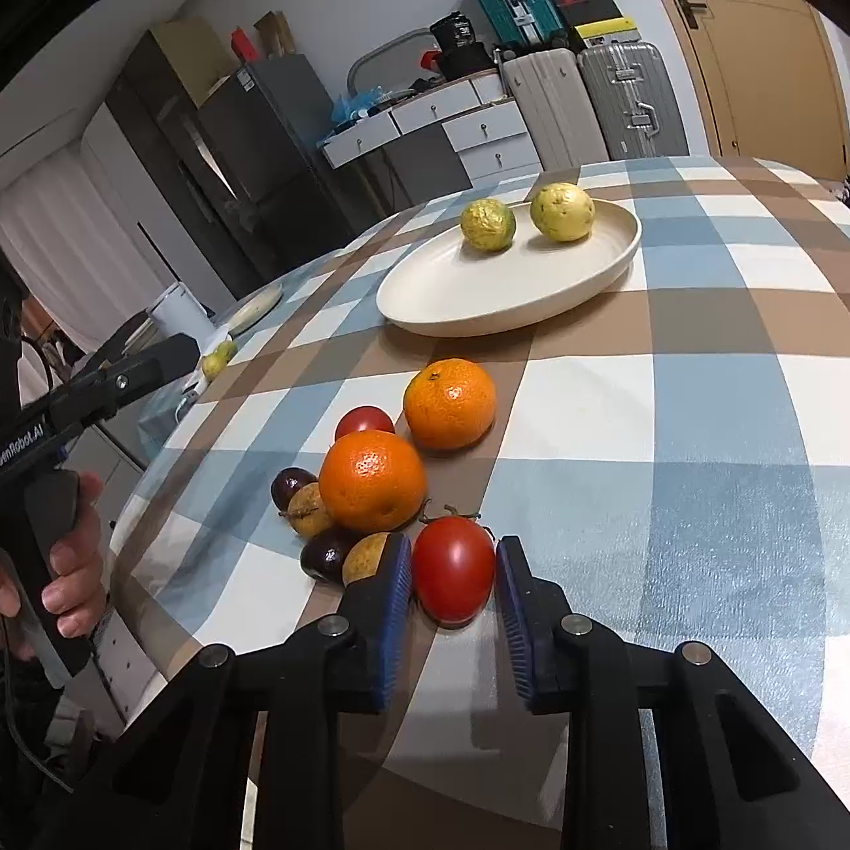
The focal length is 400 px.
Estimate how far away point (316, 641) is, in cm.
7.2
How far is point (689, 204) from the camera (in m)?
0.27
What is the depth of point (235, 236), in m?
2.16
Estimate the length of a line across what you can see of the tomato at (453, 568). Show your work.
Physical size ~ 3.6 cm
Edge pixels: (453, 516), (453, 625)
Size in pixels = 625 - 516 = 109 px
